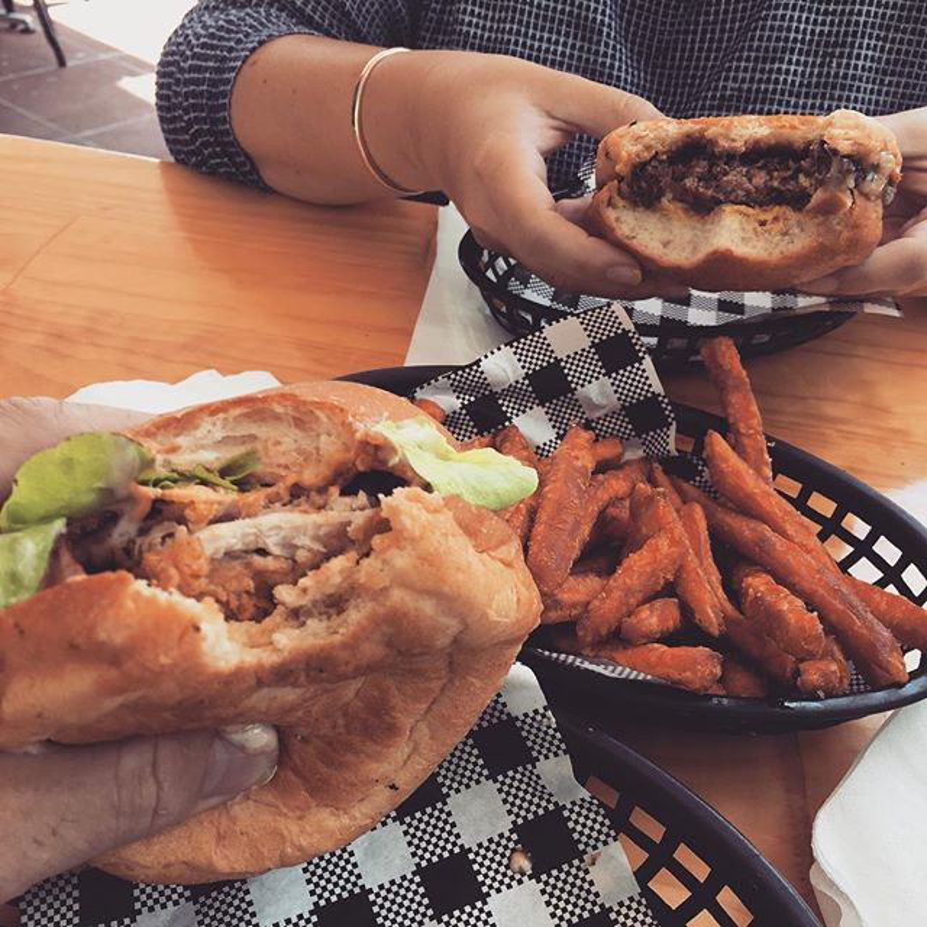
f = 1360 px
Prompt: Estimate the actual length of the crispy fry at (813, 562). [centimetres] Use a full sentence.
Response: Judging from the image, the crispy fry at (813, 562) is about 10.7 cm long.

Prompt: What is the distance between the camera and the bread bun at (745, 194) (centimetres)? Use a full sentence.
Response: The bread bun at (745, 194) has a depth from the camera of 51.0 cm.

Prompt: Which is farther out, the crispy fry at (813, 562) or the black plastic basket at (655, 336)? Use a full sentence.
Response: Comparing how far the crispy fry at (813, 562) and the black plastic basket at (655, 336) are from the camera, the farther is the black plastic basket.

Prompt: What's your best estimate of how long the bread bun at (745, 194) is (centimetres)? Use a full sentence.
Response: The actual length of the bread bun at (745, 194) is close to 11.3 cm.

